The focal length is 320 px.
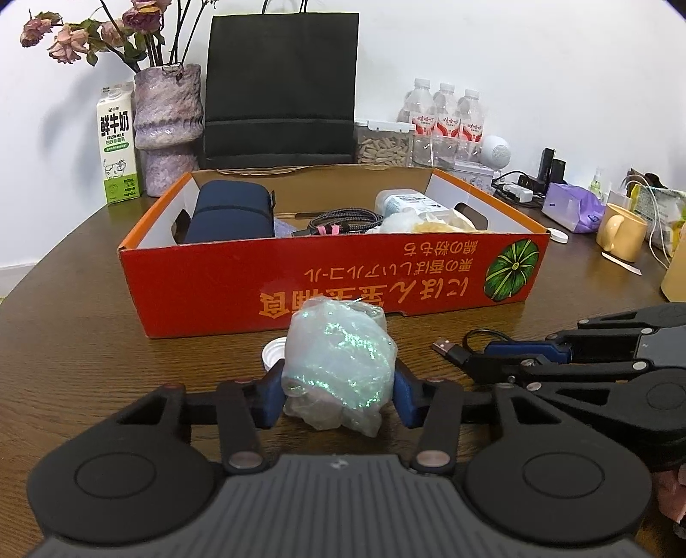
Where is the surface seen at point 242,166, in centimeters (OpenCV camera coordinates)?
(-16.8, -20.6, 50.1)

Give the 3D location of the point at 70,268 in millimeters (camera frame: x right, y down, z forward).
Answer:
(-320, -23, 279)

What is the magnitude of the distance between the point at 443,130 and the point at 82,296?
666 mm

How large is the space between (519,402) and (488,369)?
91 millimetres

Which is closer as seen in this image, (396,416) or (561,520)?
(561,520)

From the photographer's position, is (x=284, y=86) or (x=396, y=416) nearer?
(x=396, y=416)

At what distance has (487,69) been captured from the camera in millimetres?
556

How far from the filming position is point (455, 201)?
364mm

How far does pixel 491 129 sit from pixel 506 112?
2.70 inches

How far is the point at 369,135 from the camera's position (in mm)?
516

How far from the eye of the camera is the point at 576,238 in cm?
44.6

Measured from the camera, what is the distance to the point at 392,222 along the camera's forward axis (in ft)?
0.918

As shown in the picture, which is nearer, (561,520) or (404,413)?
(561,520)

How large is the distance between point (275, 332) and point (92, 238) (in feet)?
1.151

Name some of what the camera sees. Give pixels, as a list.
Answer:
- white bottle cap (273, 355)

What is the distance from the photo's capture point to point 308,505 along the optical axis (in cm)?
4.6

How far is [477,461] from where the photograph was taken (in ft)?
0.179

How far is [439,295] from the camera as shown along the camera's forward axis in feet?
0.759
